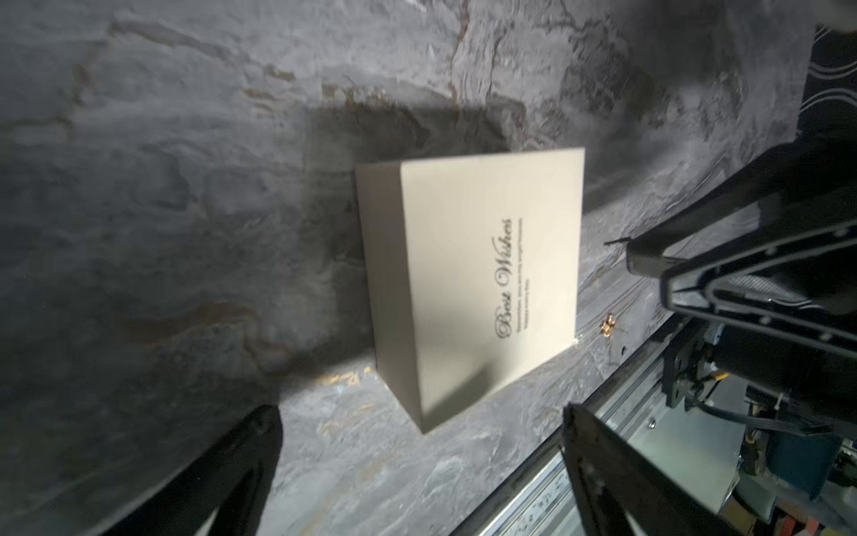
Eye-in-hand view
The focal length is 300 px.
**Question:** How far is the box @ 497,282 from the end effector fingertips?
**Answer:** 4.9 centimeters

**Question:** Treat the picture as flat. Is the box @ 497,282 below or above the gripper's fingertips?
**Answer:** above

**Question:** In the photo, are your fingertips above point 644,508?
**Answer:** yes

